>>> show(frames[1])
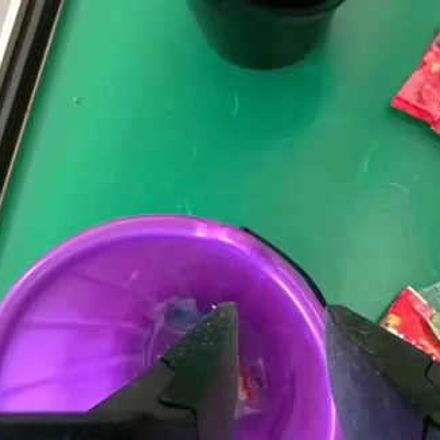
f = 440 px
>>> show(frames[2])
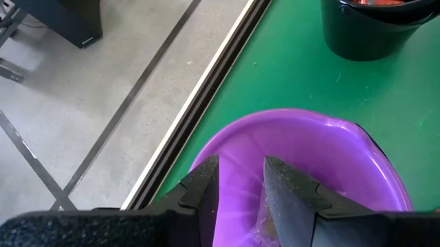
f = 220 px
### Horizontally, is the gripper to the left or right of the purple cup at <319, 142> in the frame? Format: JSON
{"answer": "left"}

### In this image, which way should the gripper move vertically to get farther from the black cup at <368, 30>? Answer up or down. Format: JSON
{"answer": "down"}

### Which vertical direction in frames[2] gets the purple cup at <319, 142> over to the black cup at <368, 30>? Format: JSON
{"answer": "up"}

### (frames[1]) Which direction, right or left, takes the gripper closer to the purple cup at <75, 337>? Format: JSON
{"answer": "left"}

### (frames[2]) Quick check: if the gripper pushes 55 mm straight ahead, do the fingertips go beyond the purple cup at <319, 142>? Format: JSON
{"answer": false}

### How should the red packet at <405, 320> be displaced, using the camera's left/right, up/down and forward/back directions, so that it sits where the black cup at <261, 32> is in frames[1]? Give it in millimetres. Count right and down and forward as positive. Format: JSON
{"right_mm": -103, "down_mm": -191, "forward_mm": -27}

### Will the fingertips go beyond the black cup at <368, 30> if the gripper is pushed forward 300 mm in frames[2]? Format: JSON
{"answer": true}

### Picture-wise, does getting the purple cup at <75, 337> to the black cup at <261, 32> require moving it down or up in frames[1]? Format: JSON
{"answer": "up"}

